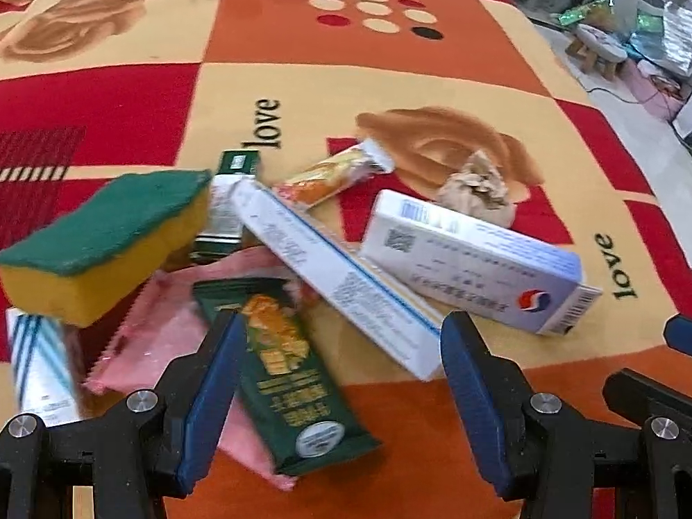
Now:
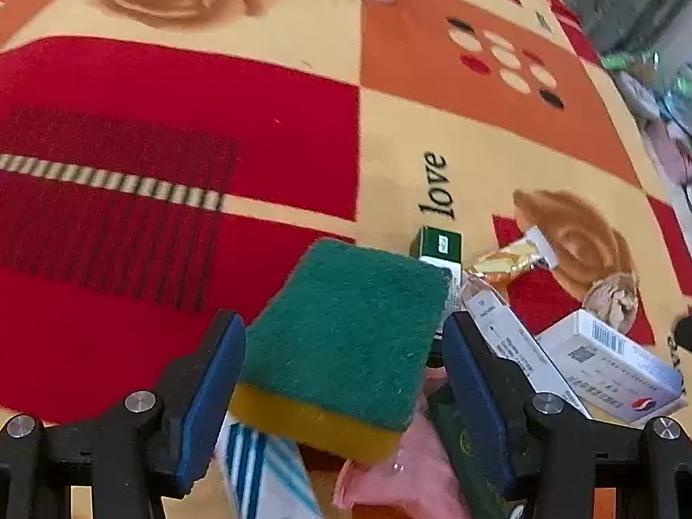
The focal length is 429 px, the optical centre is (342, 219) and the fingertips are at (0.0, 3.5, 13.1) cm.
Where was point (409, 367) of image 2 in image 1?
[108, 236]
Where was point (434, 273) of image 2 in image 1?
[189, 175]
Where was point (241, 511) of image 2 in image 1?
[16, 386]
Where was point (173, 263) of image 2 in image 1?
[25, 220]
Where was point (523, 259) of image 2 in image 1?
[342, 165]
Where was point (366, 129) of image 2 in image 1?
[199, 94]
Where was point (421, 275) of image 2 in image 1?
[175, 178]
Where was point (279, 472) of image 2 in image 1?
[45, 354]
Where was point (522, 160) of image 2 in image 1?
[376, 88]
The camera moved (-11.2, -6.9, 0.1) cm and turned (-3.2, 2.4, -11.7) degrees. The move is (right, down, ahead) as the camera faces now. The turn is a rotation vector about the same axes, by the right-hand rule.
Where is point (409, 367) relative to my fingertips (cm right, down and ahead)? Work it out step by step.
Match in image 1: (108, 236)
Lens distortion: too large to triangulate
Estimated depth ≈ 13.7 cm
Right of the camera ≈ 2.2 cm
Down from the camera ≈ 5.0 cm
From the fingertips = (right, down, depth) - fingertips = (2.2, 5.0, 13.7) - (0.0, 3.5, 13.1) = (2.2, 1.5, 0.6) cm
Is that point where the fingertips would close? maybe
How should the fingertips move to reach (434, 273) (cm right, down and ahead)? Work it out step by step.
Match in image 1: (189, 175)
Lens distortion: small
With the camera's turn undone = (189, 175) rotated by (3.2, -2.4, 11.7) degrees = (182, 117)
Shift in x = 182 - 434 = -252 px
Pixels from centre = 182 - 342 = -160 px
Depth = (focal length * move right - pixels from centre * move ahead) / shift = (429 * (-11.2) - (-160) * 0.1) / (-252) = (-4804.8 - (-16)) / (-252) = -4788.8 / (-252) = 19.0 cm
Right of the camera ≈ 4.2 cm
Down from the camera ≈ 2.5 cm
From the fingertips = (right, down, depth) - fingertips = (4.2, 2.5, 19.0) - (0.0, 3.5, 13.1) = (4.2, -1.0, 5.9) cm
Is that point where the fingertips would close? no
